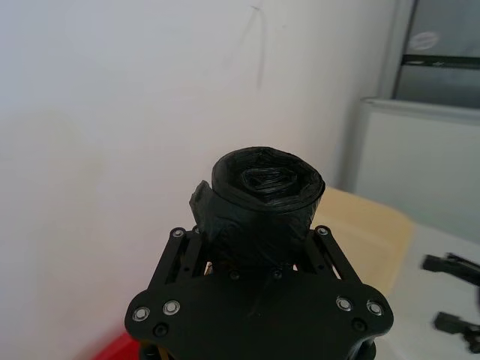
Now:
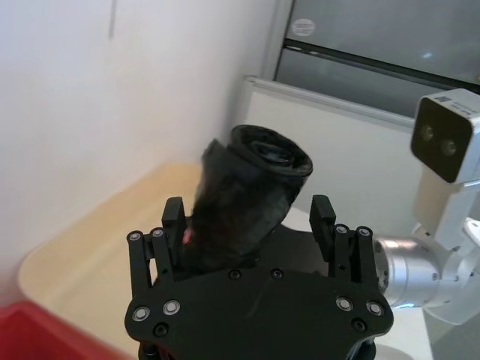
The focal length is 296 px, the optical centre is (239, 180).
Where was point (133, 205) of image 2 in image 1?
hidden
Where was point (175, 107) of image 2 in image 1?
[300, 136]
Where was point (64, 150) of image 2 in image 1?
hidden
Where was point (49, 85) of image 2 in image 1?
[220, 130]
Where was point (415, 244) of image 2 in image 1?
out of view
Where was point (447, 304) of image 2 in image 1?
out of view
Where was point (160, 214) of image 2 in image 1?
hidden
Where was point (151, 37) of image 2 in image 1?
[284, 83]
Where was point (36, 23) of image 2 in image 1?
[217, 91]
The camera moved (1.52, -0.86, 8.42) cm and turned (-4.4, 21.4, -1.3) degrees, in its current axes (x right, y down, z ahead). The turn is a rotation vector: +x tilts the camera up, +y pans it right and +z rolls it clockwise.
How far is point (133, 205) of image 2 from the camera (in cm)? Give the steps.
In image 1: hidden, so can't triangulate
Depth ≈ 53.0 cm
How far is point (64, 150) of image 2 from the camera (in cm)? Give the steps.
In image 1: hidden, so can't triangulate
Depth ≈ 34.2 cm
